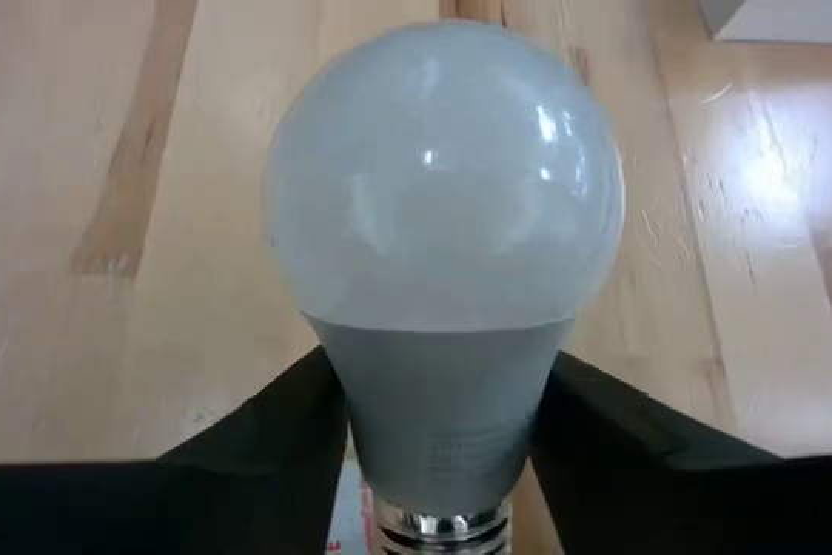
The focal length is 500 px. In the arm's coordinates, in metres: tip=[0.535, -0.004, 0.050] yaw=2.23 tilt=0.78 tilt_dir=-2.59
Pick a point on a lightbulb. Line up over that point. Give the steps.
Lightbulb: pixel (439, 232)
Where the gripper would land: (446, 359)
Error right in the image ~ -0.010 m
Error up in the image ~ 0.005 m
Image right, in the arm's axes = (cos(yaw), sin(yaw)) = (cos(2.23), sin(2.23)) = (-0.612, 0.790)
Image up, in the arm's axes = (-sin(yaw), cos(yaw)) = (-0.790, -0.612)
Move = error right * image right + error up * image up = -0.010 * (-0.612, 0.790) + 0.005 * (-0.790, -0.612) = (0.002, -0.011) m
Goal = tip + move = (0.535, -0.004) + (0.002, -0.011) = (0.537, -0.015) m
Distance to move = sqrt(0.002**2 + (-0.011)**2) = 0.011 m
Lined up to begin with (within 0.02 m)? 0.011 < 0.02, so yes
